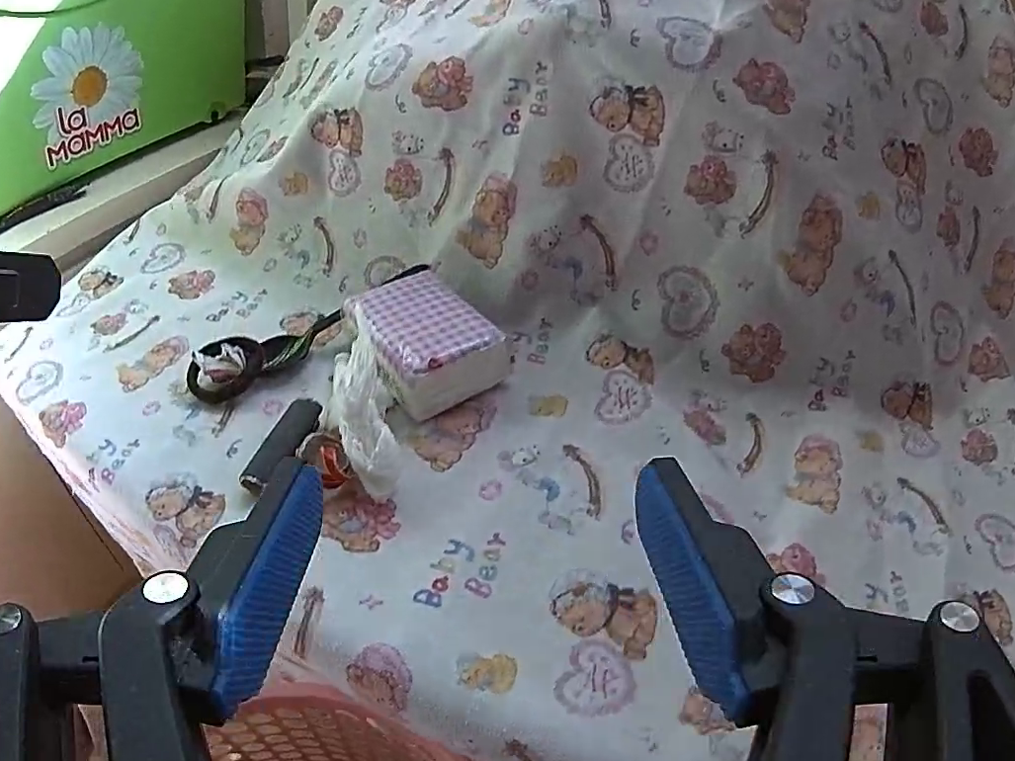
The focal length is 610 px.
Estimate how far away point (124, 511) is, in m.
0.220
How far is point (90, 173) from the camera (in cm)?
45.9
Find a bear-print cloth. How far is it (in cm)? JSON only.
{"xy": [659, 47], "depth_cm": 26.3}
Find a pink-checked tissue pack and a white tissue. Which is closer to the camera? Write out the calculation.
Pink-checked tissue pack: pixel (440, 355), depth ≈ 26.0 cm
White tissue: pixel (358, 400), depth ≈ 23.1 cm
Comparison: 23.1 < 26.0
Answer: white tissue
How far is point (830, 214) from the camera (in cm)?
25.3
